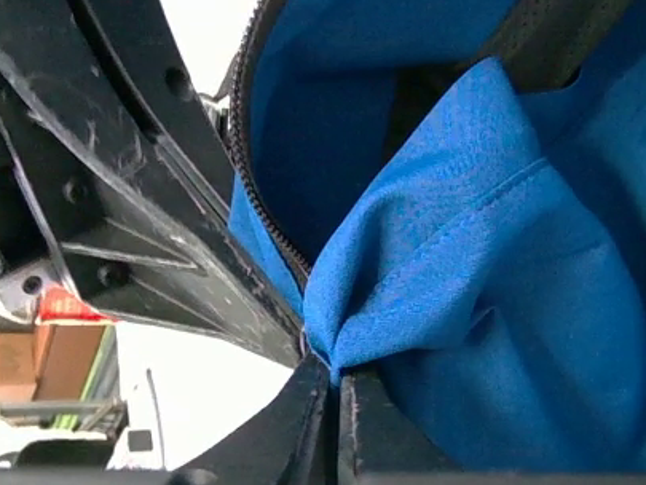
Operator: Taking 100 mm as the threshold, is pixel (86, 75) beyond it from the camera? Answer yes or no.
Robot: yes
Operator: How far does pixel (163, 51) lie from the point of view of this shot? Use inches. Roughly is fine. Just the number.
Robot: 7
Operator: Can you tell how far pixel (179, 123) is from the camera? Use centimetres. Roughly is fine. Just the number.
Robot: 17
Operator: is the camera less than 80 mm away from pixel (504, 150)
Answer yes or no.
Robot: no
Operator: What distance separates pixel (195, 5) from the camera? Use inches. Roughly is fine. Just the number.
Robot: 27
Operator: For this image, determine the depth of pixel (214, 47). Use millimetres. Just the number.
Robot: 675
